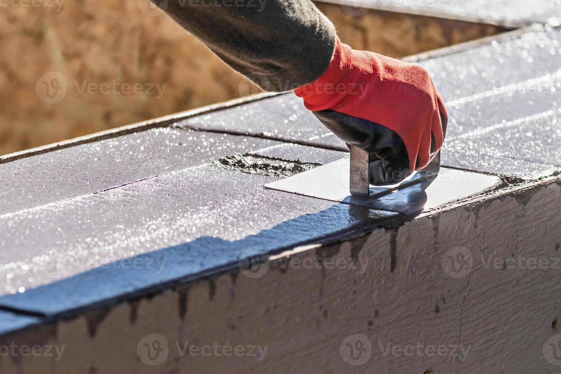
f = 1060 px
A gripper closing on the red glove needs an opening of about 103 millimetres.
